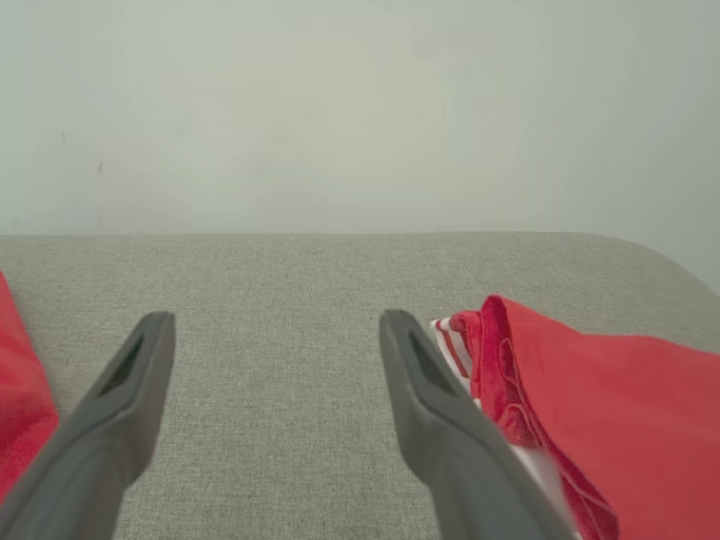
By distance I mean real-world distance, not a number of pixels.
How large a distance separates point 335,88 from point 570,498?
42.2 centimetres

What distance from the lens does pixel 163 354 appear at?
0.308ft

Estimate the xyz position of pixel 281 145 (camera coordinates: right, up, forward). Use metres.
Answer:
(-0.082, 0.132, 0.539)

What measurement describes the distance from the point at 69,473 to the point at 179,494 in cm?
15.9

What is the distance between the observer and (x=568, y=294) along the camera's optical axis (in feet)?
1.22

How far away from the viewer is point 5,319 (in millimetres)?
248

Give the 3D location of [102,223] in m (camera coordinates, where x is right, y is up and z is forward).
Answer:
(-0.295, 0.054, 0.562)

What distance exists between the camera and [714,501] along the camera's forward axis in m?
0.20

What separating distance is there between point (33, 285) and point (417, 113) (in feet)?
1.28

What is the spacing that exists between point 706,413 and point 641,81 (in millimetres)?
411

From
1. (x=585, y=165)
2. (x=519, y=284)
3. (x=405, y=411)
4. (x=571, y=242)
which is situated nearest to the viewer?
(x=405, y=411)

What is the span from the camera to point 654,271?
16.75 inches

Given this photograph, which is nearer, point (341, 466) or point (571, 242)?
point (341, 466)

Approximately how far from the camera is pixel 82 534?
6.2 centimetres

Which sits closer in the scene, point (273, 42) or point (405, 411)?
point (405, 411)

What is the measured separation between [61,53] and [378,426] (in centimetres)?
46.5

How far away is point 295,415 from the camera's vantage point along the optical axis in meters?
0.25

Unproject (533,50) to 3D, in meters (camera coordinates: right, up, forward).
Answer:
(0.166, 0.212, 0.519)

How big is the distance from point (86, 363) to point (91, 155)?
0.34m

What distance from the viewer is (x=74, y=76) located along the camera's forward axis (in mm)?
477

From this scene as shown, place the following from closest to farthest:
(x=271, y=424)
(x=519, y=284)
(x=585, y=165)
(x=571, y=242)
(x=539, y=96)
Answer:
(x=271, y=424) → (x=519, y=284) → (x=571, y=242) → (x=539, y=96) → (x=585, y=165)

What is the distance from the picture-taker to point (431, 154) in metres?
0.56

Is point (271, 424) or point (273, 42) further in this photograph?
point (273, 42)
